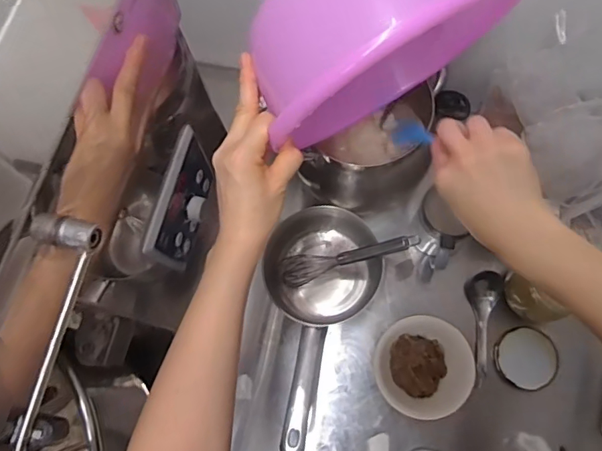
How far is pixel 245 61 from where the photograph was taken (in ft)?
1.41

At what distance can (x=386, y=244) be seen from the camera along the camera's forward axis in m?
0.60

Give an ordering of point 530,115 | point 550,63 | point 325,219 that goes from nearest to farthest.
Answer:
1. point 550,63
2. point 530,115
3. point 325,219

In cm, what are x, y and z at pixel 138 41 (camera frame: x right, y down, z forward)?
(-14.7, -16.7, 44.7)

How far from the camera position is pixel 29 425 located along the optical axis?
286 mm

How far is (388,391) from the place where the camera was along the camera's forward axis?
592mm

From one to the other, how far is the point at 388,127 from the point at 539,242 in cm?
34.2

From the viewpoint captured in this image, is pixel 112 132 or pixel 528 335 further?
pixel 528 335

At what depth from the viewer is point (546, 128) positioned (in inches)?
18.78

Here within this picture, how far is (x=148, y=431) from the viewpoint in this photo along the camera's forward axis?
349 mm

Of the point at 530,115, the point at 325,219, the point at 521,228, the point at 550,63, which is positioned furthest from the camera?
the point at 325,219

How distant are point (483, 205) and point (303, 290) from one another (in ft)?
1.23

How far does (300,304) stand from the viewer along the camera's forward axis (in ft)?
2.29

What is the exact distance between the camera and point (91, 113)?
432mm

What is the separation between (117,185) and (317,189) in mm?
271

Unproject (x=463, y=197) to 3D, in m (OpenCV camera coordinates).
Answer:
(0.138, -0.024, 0.397)

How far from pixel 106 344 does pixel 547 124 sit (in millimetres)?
476

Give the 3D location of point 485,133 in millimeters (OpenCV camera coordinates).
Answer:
(156, -78, 394)

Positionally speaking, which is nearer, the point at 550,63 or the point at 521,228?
the point at 521,228

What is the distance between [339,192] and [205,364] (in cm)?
32.6

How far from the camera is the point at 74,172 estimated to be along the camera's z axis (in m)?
0.42

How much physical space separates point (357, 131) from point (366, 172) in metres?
0.07

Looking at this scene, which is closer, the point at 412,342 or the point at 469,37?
the point at 469,37
